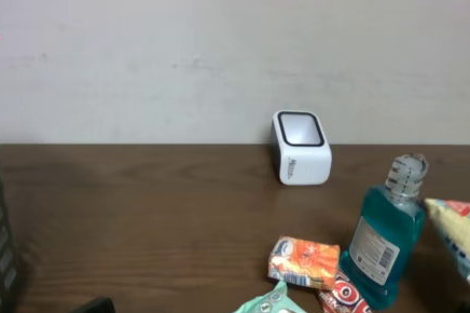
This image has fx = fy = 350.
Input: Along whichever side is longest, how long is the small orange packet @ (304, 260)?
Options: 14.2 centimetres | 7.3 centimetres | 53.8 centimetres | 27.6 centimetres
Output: 7.3 centimetres
